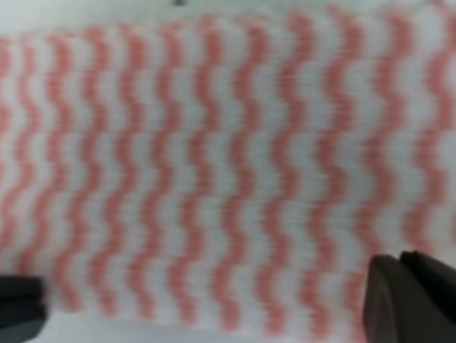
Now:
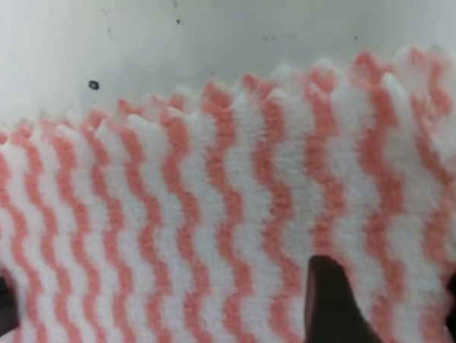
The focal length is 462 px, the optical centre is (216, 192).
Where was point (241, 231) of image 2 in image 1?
[298, 140]
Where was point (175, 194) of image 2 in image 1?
[239, 100]
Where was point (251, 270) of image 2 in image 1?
[301, 177]
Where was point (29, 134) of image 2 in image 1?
[100, 34]
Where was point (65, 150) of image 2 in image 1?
[135, 49]
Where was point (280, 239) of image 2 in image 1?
[335, 149]
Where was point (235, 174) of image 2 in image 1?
[302, 85]
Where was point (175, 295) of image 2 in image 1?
[217, 200]
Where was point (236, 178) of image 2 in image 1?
[302, 89]
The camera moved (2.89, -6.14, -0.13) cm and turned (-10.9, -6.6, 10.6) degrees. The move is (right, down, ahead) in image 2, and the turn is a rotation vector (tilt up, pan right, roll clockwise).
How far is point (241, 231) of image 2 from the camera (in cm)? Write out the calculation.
Match in image 1: (298, 140)
Lens distortion: small
Without the rotation = (298, 140) rotated by (10.9, 6.6, -10.6) degrees = (339, 25)
Disparity in y = 25 - 231 = -206 px
Pixels from centre = 25 - 192 = -167 px
Depth = (focal length * move down - pixels from centre * move ahead) / disparity = (462 * (-6.14) - (-167) * (-0.13)) / (-206) = (-2836.68 - 21.71) / (-206) = -2858.39 / (-206) = 13.9 cm
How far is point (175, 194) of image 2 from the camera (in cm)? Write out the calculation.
Match in image 1: (239, 100)
Lens distortion: small
Without the rotation = (239, 100) rotated by (10.9, 6.6, -10.6) degrees = (269, -5)
Disparity in y = -5 - 194 = -199 px
Pixels from centre = -5 - 192 = -197 px
Depth = (focal length * move down - pixels from centre * move ahead) / disparity = (462 * (-6.14) - (-197) * (-0.13)) / (-199) = (-2836.68 - 25.61) / (-199) = -2862.29 / (-199) = 14.4 cm
